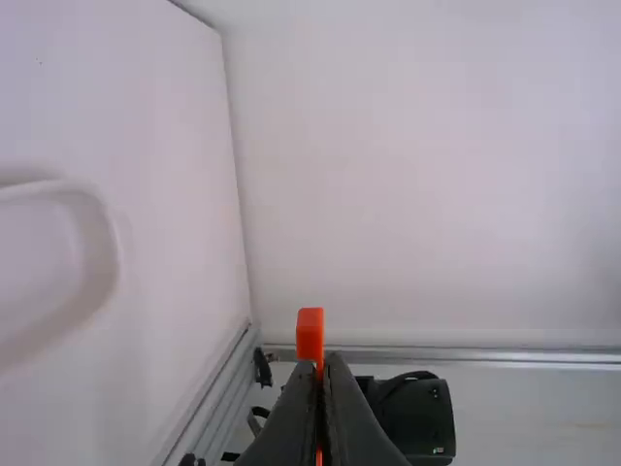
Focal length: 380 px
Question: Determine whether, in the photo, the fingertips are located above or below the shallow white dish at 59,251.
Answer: In the photo, the fingertips are below the shallow white dish at 59,251.

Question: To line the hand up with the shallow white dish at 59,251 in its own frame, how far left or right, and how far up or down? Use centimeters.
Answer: It's 26.6 centimeters to the left and 11.1 centimeters down.

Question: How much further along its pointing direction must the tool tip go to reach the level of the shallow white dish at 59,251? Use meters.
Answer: Estimated 0.268 meters.

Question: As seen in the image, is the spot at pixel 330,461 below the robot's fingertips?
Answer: Yes.

